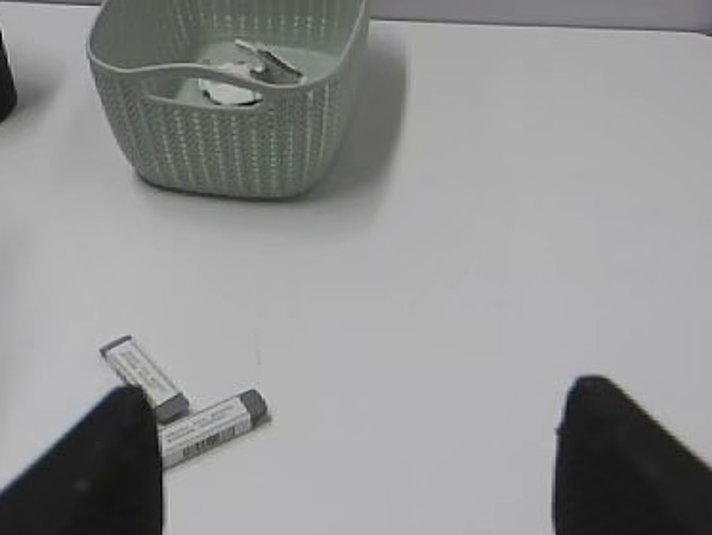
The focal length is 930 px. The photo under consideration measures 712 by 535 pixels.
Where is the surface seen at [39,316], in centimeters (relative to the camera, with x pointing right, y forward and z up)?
(-16.5, 49.3, -2.5)

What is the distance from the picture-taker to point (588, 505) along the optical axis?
0.106 metres

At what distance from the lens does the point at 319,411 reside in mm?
451

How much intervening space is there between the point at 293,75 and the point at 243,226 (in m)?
0.119

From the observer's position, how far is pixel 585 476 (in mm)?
107

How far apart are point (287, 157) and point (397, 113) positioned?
130 millimetres

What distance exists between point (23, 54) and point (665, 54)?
18.46 inches

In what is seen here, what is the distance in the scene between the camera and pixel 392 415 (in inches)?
17.72

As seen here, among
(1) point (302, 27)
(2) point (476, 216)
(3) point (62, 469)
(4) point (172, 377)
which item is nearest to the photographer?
(3) point (62, 469)

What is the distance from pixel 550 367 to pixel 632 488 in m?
0.389

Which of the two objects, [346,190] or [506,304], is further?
[346,190]

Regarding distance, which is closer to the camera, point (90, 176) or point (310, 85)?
point (310, 85)

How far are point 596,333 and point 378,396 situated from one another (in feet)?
0.405

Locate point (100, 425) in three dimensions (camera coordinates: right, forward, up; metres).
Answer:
(-0.028, 0.105, -0.017)

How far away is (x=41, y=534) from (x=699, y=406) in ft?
1.393

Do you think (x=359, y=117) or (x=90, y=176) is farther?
(x=359, y=117)

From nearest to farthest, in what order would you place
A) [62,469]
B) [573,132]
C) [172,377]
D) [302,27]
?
[62,469], [172,377], [573,132], [302,27]

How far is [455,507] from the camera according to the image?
0.414 meters

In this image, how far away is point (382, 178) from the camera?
1.915 feet

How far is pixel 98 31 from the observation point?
53.6 cm

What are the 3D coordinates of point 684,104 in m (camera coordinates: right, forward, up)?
(0.230, 0.651, 0.114)

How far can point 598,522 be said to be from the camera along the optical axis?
10.4 centimetres

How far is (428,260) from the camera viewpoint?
0.530 m
